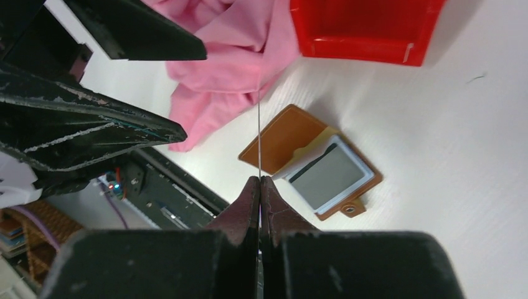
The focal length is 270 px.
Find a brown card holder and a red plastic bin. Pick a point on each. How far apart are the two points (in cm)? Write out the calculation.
Brown card holder: pixel (294, 128), depth ≈ 31.0 cm
Red plastic bin: pixel (389, 29), depth ≈ 27.6 cm
Difference across the image ≈ 13.7 cm
Depth difference = 31.0 − 27.6 = 3.4 cm
Distance = √(difference across the image² + depth difference²) = √(13.7² + 3.4²) = 14.1 cm
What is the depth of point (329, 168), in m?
0.335
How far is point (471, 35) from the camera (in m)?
0.250
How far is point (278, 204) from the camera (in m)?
0.099
